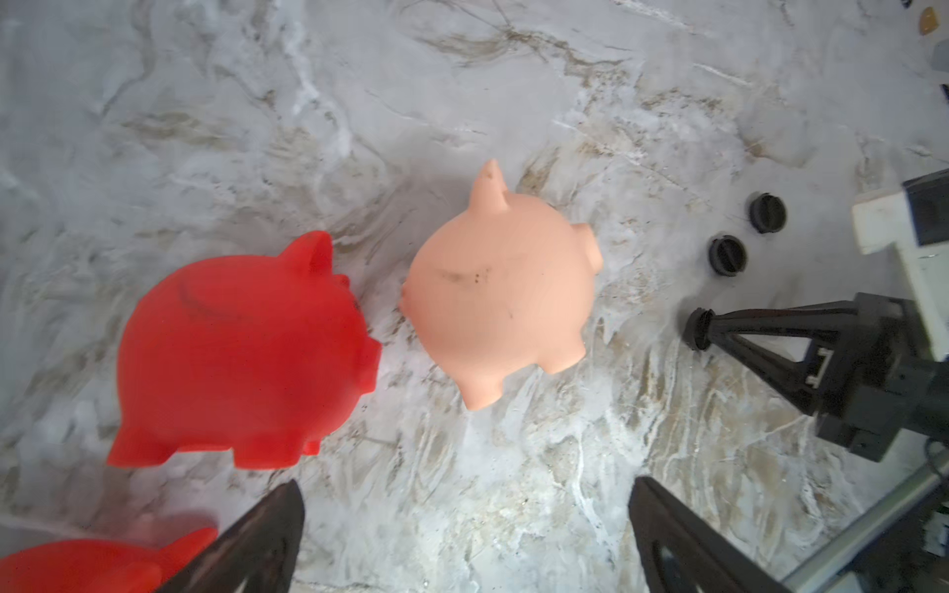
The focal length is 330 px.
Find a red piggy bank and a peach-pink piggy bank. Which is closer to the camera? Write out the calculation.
Red piggy bank: pixel (248, 353), depth ≈ 14.4 cm
Peach-pink piggy bank: pixel (496, 303), depth ≈ 16.8 cm
Compare the depths: 14.4 < 16.8
Closer: red piggy bank
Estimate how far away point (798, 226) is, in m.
0.323
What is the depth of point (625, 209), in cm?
29.4
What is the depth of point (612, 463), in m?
0.270
